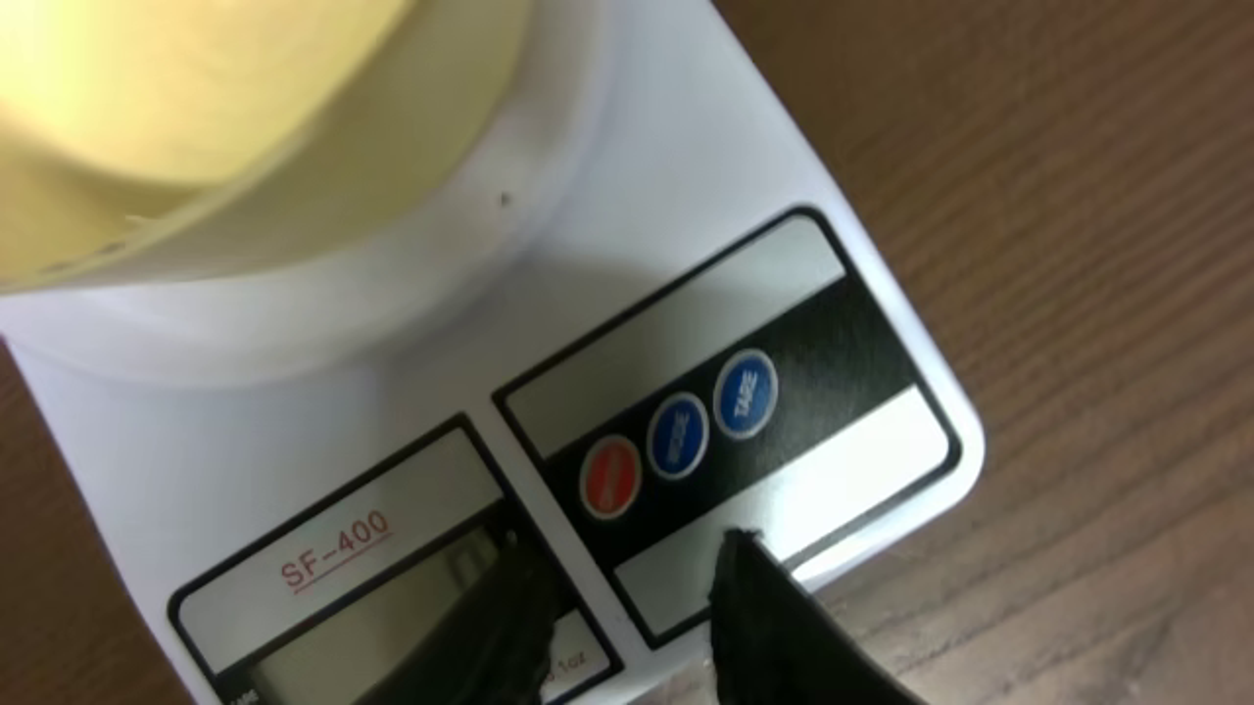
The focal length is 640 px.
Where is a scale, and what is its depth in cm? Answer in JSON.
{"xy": [686, 382], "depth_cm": 11.5}
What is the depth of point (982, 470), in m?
0.128
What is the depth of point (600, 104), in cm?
11.3
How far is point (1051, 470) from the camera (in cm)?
12.7
